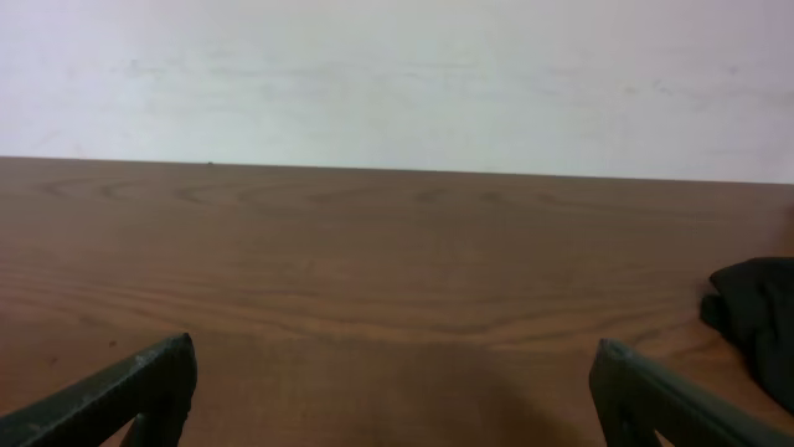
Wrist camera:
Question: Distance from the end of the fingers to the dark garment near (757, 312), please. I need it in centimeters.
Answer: Close to 35.7 cm.

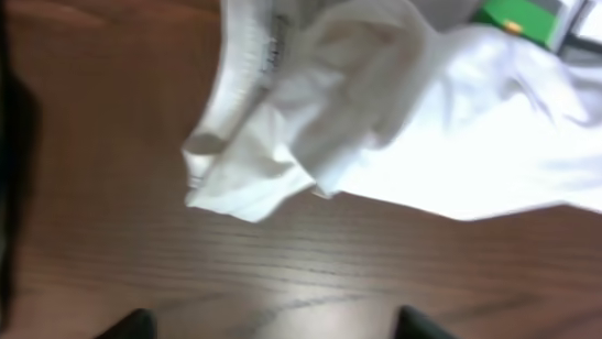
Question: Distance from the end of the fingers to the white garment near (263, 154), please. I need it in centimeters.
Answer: Close to 11.8 cm.

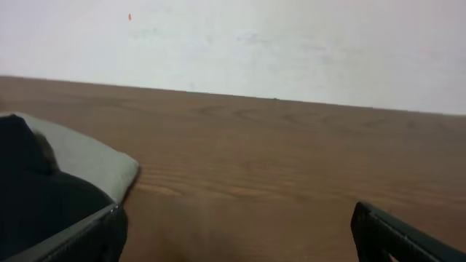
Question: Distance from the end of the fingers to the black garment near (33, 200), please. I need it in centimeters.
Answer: Close to 18.3 cm.

